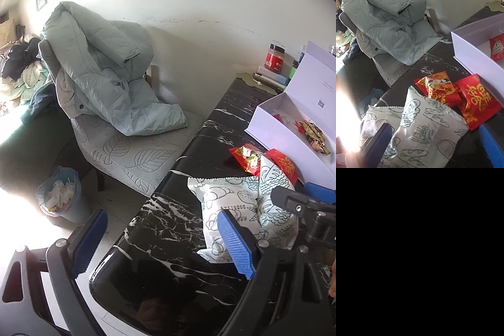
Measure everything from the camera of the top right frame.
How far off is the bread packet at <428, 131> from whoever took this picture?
About 105 millimetres.
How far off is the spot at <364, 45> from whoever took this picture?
About 605 millimetres.
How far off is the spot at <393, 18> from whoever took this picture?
About 616 millimetres.
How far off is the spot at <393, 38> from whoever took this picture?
About 583 millimetres.
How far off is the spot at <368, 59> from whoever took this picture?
About 852 millimetres.
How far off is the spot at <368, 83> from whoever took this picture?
About 930 millimetres.
